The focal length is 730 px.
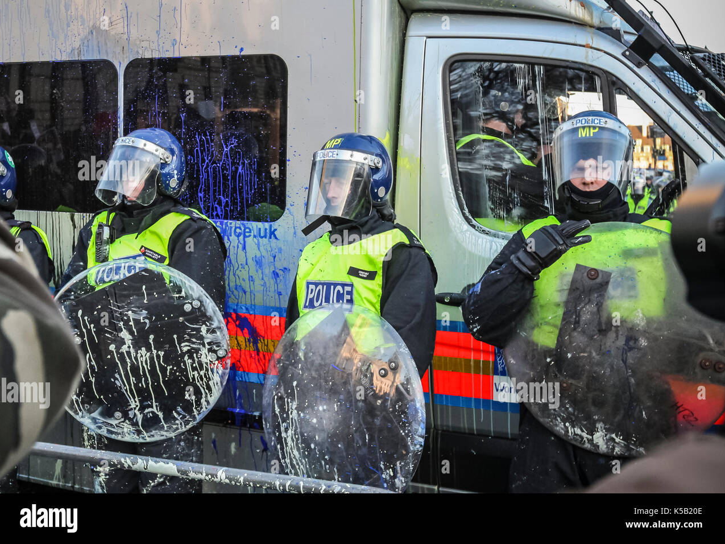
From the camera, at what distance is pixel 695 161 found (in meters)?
3.23

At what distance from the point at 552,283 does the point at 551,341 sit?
0.73ft

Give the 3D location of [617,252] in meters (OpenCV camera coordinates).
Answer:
(0.92, -0.07, 2.61)

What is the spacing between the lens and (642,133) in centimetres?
331

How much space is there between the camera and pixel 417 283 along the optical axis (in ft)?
10.2

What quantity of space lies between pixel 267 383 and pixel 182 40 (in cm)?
219

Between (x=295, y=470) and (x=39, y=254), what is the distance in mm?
2327

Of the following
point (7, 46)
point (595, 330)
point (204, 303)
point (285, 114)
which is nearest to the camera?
point (595, 330)

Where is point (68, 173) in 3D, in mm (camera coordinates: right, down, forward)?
(-1801, -604, 4454)

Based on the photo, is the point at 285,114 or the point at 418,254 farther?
the point at 285,114

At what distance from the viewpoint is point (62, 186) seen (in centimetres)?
450

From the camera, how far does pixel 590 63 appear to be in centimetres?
342

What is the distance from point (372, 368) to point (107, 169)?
203 centimetres

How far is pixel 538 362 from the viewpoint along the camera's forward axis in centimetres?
272

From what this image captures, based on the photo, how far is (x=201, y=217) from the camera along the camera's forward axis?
3.73m

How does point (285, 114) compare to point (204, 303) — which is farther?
point (285, 114)

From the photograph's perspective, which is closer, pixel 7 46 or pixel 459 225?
pixel 459 225

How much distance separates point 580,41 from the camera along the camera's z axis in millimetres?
3457

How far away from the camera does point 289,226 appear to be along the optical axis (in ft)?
12.5

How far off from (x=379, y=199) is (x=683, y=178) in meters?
1.37

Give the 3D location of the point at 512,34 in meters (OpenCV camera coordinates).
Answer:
(0.74, -1.17, 3.60)

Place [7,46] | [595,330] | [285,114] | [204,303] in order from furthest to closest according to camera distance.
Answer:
[7,46] → [285,114] → [204,303] → [595,330]

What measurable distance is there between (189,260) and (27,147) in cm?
180
